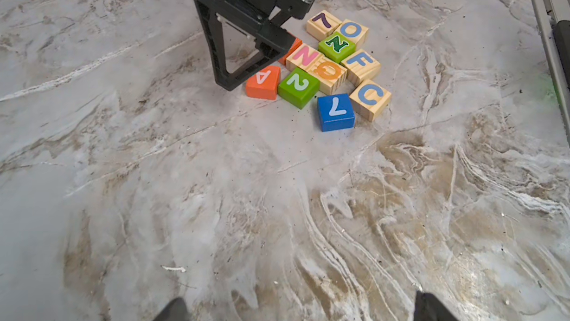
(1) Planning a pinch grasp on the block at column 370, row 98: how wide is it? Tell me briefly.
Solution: The true width of the block at column 370, row 98 is 3.2 centimeters.
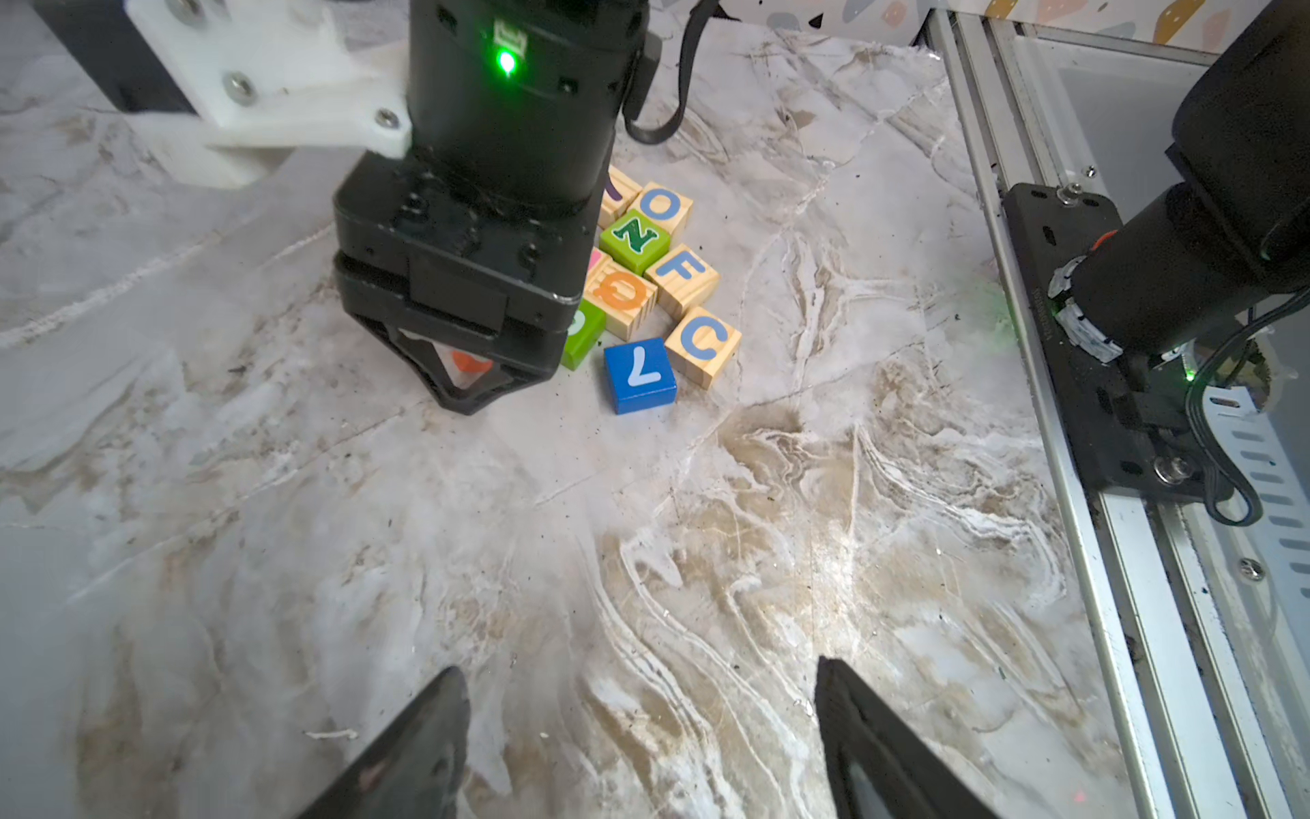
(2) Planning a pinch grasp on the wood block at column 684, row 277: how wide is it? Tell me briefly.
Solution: The true width of the wood block at column 684, row 277 is 3.3 centimeters.
